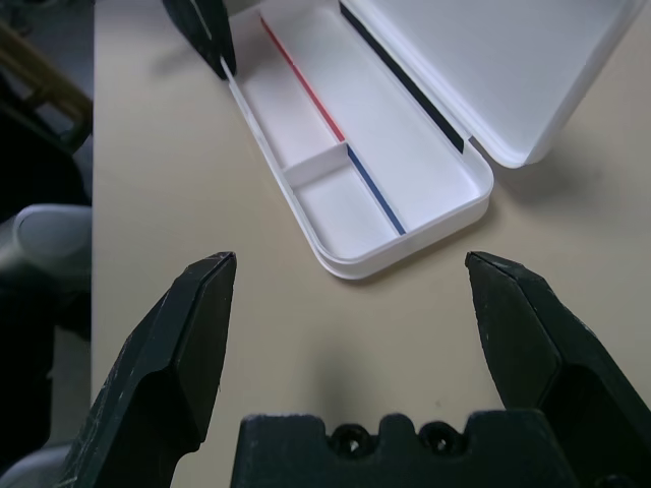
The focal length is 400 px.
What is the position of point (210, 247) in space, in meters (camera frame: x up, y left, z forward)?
(-0.002, 0.052, 0.192)

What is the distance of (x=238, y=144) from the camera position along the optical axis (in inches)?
8.72

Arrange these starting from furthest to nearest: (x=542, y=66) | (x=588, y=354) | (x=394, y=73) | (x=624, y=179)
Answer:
(x=394, y=73)
(x=624, y=179)
(x=542, y=66)
(x=588, y=354)

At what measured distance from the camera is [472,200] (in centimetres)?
16.4

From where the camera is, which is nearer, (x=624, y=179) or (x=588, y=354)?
(x=588, y=354)

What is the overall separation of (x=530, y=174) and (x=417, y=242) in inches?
2.47

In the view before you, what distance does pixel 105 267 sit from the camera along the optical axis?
19.7cm

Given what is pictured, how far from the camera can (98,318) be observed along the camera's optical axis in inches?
7.22

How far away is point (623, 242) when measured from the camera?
15.4 cm

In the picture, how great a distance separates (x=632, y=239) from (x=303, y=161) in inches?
5.56

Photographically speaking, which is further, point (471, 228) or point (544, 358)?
point (471, 228)

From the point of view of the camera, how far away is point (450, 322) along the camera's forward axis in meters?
0.15

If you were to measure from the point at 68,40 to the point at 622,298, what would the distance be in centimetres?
212.6

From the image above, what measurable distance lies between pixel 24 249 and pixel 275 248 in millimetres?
280

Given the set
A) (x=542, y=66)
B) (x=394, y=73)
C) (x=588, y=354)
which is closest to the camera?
(x=588, y=354)

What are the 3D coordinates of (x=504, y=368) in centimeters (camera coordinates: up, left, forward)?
(-3.0, -4.4, 9.6)

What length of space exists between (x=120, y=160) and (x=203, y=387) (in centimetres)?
19.0

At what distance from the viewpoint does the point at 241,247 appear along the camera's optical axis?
7.42 inches

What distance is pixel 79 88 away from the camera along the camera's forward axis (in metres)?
1.09

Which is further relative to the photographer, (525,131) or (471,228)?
(471,228)

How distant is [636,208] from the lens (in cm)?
16.0

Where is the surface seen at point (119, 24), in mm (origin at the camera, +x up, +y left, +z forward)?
(169, 155, 309)

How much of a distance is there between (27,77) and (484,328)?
1.33m
